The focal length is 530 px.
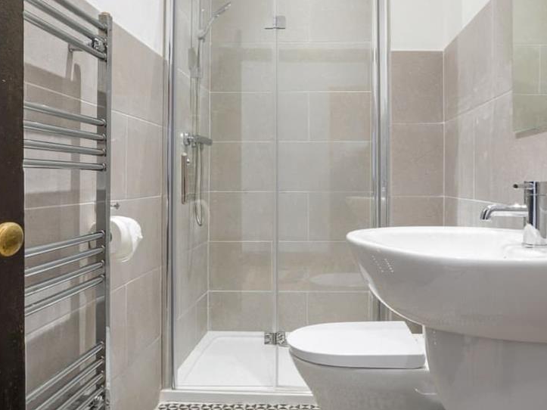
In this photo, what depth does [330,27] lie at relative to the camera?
8.19ft

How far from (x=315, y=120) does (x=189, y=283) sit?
0.97 m

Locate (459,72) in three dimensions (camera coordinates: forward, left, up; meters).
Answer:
(2.18, -0.76, 0.54)

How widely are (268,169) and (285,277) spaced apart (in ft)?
1.72

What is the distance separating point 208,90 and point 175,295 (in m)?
0.98

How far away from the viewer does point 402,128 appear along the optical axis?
2423 mm

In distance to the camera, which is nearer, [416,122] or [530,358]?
[530,358]

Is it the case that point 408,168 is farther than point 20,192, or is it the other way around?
point 408,168

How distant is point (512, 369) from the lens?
1.06 metres

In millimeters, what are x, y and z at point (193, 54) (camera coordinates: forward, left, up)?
(2525, 377, 709)

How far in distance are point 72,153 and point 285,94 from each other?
4.19 ft

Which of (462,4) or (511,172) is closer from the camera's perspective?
(511,172)

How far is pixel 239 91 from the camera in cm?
255

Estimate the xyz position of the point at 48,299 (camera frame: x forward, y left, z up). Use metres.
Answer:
(1.25, 0.53, -0.22)

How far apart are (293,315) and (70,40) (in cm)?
164

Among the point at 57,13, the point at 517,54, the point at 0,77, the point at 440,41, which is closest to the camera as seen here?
the point at 0,77

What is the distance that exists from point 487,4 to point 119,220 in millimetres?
1426

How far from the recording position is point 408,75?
2.42m

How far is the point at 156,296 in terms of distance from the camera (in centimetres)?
230

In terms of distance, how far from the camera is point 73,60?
58.3 inches

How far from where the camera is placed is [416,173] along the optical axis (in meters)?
2.41

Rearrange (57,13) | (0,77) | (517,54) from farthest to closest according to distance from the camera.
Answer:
(517,54), (57,13), (0,77)

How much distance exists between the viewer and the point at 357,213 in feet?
8.14
